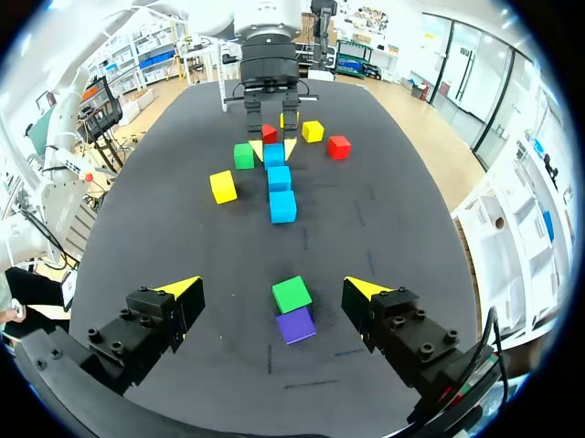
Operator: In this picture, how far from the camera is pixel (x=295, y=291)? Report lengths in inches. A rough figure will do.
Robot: 7 in
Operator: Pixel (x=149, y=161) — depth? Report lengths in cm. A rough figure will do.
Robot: 32 cm
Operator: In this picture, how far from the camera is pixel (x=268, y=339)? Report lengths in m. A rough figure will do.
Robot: 0.17 m
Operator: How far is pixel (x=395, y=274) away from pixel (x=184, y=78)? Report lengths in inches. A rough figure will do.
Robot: 171 in
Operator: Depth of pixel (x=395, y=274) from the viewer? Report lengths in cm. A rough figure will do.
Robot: 21 cm
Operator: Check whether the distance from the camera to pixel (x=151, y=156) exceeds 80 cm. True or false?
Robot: false
